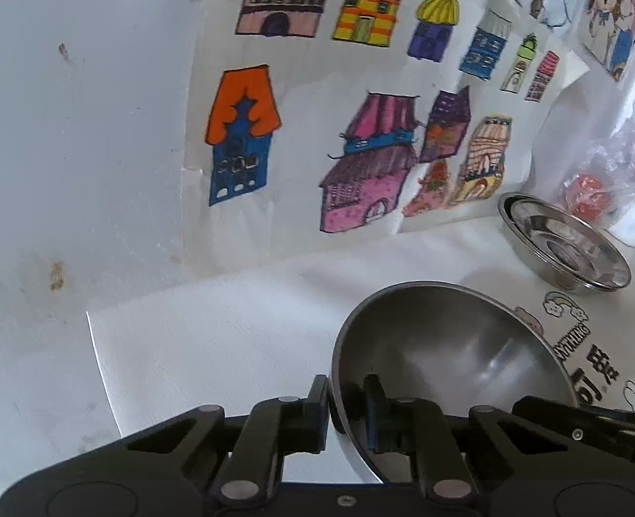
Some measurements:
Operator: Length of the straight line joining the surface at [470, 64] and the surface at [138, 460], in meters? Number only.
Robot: 0.294
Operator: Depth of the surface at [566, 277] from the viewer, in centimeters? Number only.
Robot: 27.9
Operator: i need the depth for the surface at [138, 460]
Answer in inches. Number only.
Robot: 2.4
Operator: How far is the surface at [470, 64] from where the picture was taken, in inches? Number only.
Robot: 9.0
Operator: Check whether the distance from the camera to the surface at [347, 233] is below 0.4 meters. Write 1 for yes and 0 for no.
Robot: 1
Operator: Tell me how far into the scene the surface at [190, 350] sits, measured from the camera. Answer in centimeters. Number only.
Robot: 18.5
